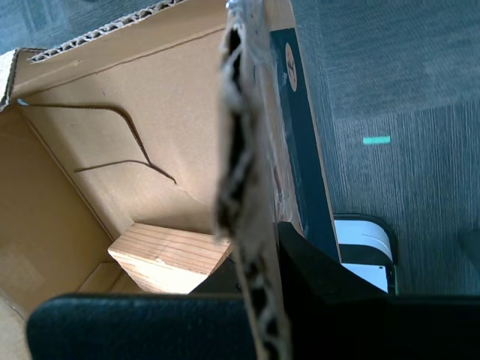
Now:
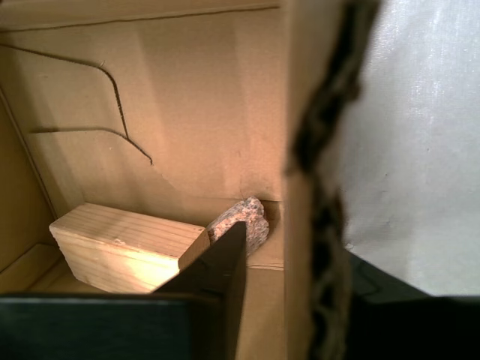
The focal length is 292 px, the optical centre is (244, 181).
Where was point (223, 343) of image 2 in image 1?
on the gripper
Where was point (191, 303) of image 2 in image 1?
on the gripper
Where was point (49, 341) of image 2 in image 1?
on the gripper
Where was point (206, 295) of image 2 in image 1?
on the gripper
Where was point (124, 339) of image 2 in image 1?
on the gripper
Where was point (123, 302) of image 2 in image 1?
on the gripper
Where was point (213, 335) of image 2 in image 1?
on the gripper
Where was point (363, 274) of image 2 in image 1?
on the gripper
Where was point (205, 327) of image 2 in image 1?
on the gripper
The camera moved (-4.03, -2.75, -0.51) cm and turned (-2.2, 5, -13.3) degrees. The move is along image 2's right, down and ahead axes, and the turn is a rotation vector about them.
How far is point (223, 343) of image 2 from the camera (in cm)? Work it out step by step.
Same point in image 1: it moves with the camera, so can't triangulate
Estimated depth ≈ 5.9 cm
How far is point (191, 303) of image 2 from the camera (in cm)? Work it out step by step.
Same point in image 1: it moves with the camera, so can't triangulate
Estimated depth ≈ 3.5 cm
